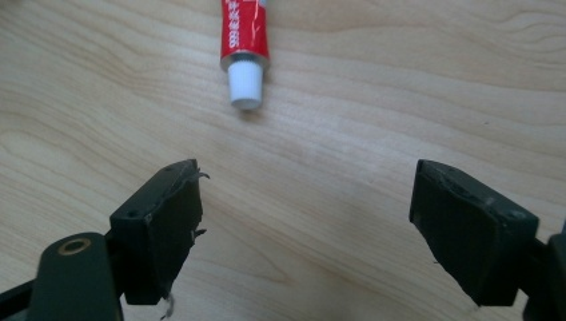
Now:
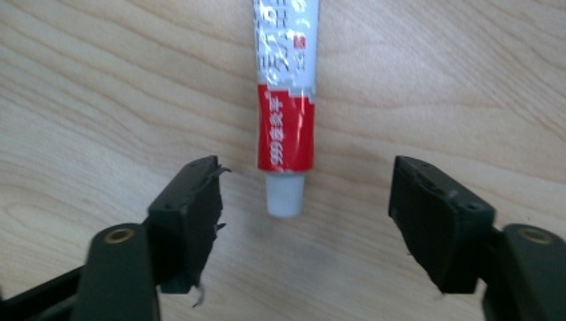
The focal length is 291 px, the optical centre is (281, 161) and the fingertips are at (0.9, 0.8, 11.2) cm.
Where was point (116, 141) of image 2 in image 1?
[108, 69]
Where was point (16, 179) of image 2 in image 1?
[14, 107]
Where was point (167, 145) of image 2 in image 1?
[150, 70]
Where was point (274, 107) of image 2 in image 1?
[232, 7]
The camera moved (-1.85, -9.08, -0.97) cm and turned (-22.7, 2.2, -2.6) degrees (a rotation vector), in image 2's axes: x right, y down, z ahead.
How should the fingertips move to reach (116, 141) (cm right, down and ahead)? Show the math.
In image 1: (108, 69)
Lens distortion: small
Corrected for the turn = (108, 69) rotated by (22.7, -2.2, 2.6) degrees = (53, -103)
Shift in y = -103 - 141 = -244 px
Pixels from centre = -103 - 161 = -264 px
Depth = (focal length * move down - pixels from centre * move ahead) / shift = (291 * (-9.08) - (-264) * (-0.97)) / (-244) = (-2642.28 - 256.08) / (-244) = -2898.36 / (-244) = 11.9 cm
Right of the camera = (x - centre x) * depth / focal length = (116 - 281) * 11.9 / 291 = -6.7 cm
Down from the camera = (y - centre y) * depth / focal length = (141 - 161) * 11.9 / 291 = -0.8 cm
Offset = (right, down, depth) - fingertips = (-6.7, -0.8, 11.9) - (0.9, 0.8, 11.2) = (-7.6, -1.6, 0.7) cm
Would the fingertips close on that exact spot? no
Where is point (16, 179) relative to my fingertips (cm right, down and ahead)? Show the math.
In image 1: (14, 107)
Lens distortion: small
Corrected for the turn = (14, 107) rotated by (22.7, -2.2, 2.6) degrees = (-56, -52)
Shift in y = -52 - 179 = -231 px
Pixels from centre = -52 - 161 = -213 px
Depth = (focal length * move down - pixels from centre * move ahead) / shift = (291 * (-9.08) - (-213) * (-0.97)) / (-231) = (-2642.28 - 206.61) / (-231) = -2848.89 / (-231) = 12.3 cm
Right of the camera = (x - centre x) * depth / focal length = (16 - 281) * 12.3 / 291 = -11.2 cm
Down from the camera = (y - centre y) * depth / focal length = (179 - 161) * 12.3 / 291 = 0.8 cm
Offset = (right, down, depth) - fingertips = (-11.2, 0.8, 12.3) - (0.9, 0.8, 11.2) = (-12.1, 0.0, 1.1) cm
Would the fingertips close on that exact spot? no
